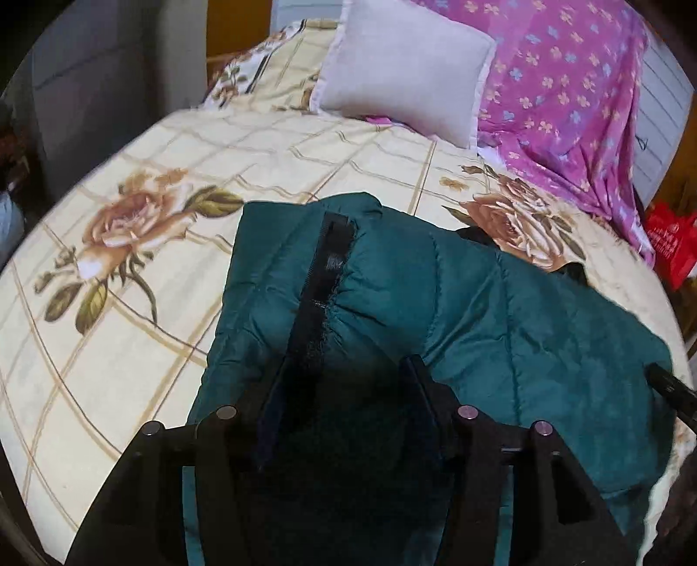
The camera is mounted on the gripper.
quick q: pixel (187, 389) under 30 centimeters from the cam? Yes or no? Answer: Yes
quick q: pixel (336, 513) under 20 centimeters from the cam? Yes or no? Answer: Yes
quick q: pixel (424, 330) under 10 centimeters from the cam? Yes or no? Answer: No
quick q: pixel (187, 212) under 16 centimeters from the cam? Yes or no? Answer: No
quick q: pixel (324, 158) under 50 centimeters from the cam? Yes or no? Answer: Yes
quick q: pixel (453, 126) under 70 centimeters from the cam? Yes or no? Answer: Yes
